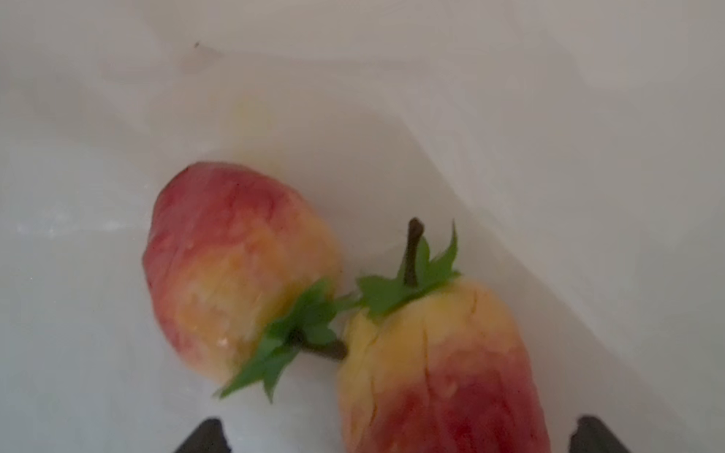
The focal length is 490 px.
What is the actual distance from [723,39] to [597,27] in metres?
0.05

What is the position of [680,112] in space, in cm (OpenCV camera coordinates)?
(11.9, -4.0, 17.1)

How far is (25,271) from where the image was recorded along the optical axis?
0.639 feet

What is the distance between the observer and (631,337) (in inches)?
6.04

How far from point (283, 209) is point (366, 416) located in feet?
0.18

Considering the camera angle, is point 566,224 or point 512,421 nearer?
point 512,421

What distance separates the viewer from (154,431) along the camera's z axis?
17.2cm

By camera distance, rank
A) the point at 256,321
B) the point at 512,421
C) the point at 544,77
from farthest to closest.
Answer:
the point at 544,77, the point at 256,321, the point at 512,421

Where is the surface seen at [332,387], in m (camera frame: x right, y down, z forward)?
(-0.009, 0.047, 0.165)

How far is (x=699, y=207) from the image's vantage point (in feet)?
0.53

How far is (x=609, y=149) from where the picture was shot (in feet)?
0.56

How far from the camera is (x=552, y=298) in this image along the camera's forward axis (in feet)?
0.53

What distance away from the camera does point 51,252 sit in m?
0.20

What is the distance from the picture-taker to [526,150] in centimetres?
17.7

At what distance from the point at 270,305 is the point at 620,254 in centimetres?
11.4

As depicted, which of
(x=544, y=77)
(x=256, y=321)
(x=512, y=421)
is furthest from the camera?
(x=544, y=77)

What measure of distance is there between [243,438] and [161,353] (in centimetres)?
4.0

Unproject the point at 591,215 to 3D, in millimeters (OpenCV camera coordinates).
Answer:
(80, -4, 166)

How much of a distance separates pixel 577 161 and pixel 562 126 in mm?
14

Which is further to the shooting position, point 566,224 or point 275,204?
point 566,224

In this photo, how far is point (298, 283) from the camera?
0.440ft

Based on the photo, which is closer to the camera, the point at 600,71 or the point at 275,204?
the point at 275,204

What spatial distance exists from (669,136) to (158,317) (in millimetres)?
177
